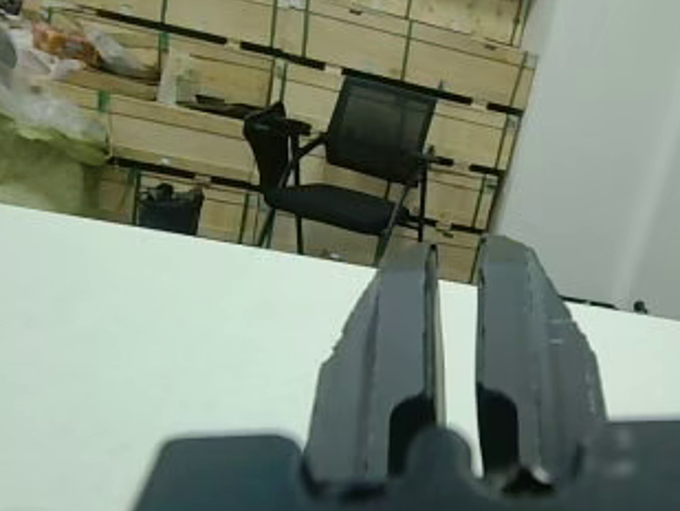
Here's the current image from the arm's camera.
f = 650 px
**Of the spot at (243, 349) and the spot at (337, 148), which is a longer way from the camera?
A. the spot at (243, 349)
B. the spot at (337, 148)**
B. the spot at (337, 148)

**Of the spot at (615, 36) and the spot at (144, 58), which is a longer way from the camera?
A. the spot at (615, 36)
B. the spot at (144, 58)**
B. the spot at (144, 58)

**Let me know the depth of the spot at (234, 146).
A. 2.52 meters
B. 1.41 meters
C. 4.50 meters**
A. 2.52 meters

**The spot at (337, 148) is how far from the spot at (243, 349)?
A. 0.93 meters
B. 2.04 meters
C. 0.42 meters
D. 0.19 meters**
B. 2.04 meters

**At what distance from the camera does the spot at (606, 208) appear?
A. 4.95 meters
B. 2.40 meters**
B. 2.40 meters

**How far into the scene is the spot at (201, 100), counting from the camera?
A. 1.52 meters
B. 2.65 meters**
B. 2.65 meters

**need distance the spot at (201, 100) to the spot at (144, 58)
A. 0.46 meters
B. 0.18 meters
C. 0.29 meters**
C. 0.29 meters

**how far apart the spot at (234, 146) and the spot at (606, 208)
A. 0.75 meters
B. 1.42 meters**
B. 1.42 meters

